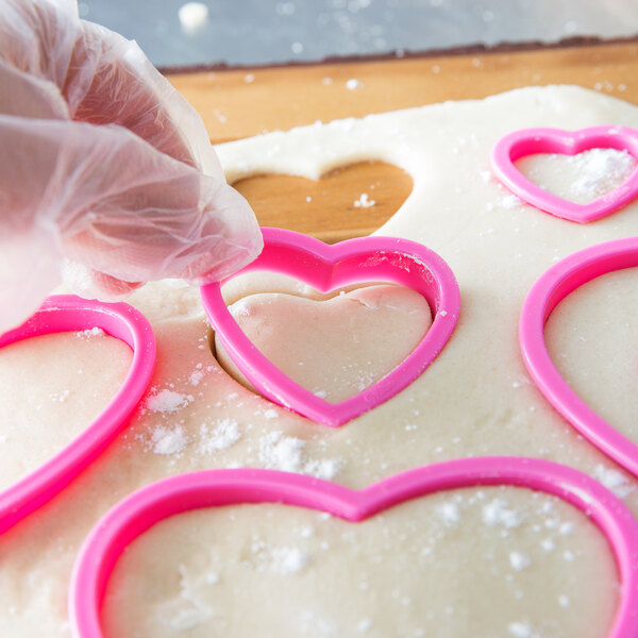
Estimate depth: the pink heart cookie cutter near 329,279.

The camera is 0.280 meters from the pink heart cookie cutter near 329,279.

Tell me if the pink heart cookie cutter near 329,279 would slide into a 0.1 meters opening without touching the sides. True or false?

true

